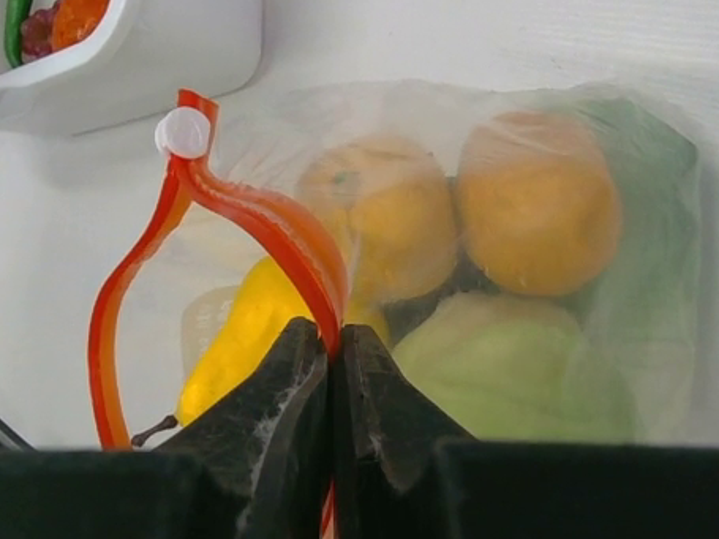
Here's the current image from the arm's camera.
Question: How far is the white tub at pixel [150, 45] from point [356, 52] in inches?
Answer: 5.2 inches.

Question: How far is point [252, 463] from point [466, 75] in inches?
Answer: 14.3 inches.

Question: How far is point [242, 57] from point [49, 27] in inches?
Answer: 8.4 inches.

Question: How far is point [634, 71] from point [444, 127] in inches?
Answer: 4.0 inches.

